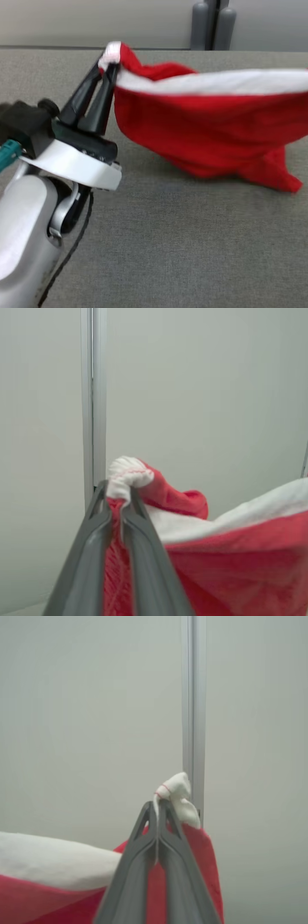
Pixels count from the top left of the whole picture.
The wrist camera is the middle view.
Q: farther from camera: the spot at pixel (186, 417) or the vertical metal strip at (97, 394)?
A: The spot at pixel (186, 417) is further away.
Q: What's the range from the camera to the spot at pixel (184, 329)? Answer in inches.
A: 26.7 in or so.
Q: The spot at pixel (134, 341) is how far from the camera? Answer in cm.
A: Close to 60.4 cm.
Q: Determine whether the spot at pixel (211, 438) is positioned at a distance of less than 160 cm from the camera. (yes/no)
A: Yes.
